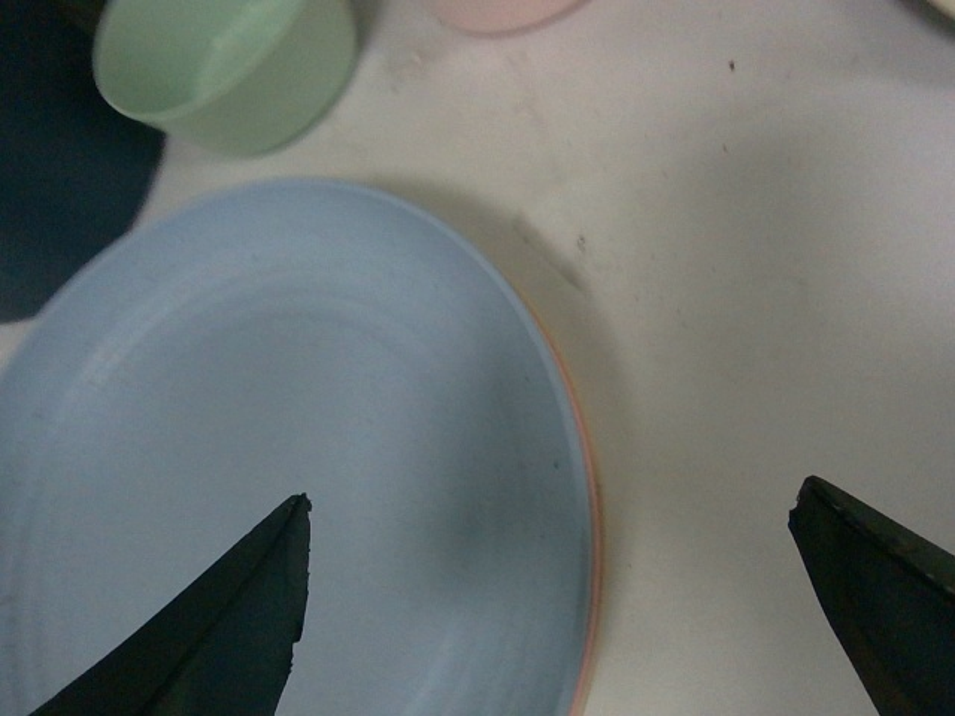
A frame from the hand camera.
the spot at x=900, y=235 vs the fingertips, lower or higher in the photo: Higher.
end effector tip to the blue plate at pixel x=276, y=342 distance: 154 millimetres.
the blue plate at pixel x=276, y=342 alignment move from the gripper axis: Left by 85 millimetres / down by 36 millimetres.
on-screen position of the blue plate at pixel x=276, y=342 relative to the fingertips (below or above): Above.
